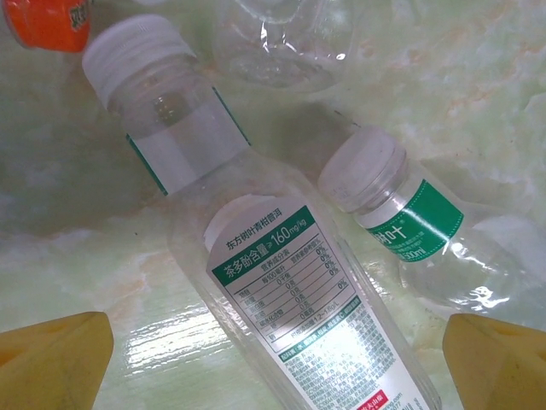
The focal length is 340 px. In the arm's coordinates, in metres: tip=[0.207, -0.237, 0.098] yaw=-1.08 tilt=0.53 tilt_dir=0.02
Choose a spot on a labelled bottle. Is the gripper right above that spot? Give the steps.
Labelled bottle: pixel (260, 273)
Where the gripper would land: (260, 288)
Offset right in the picture ≈ 0.000 m
Offset up in the picture ≈ 0.004 m
Picture right, in the arm's axes = (cos(yaw), sin(yaw)) = (cos(-1.08), sin(-1.08)) = (0.471, -0.882)
Picture up, in the arm's axes = (-sin(yaw), cos(yaw)) = (0.882, 0.471)
Move = offset right × picture right + offset up × picture up = 0.000 × (0.471, -0.882) + 0.004 × (0.882, 0.471) = (0.004, 0.002) m
New position = tip + move = (0.207, -0.237) + (0.004, 0.002) = (0.211, -0.235) m
Length of the move = √(0.004² + 0.002²) = 0.004 m
Lined up (within 0.02 m)? 0.004 < 0.02, so yes
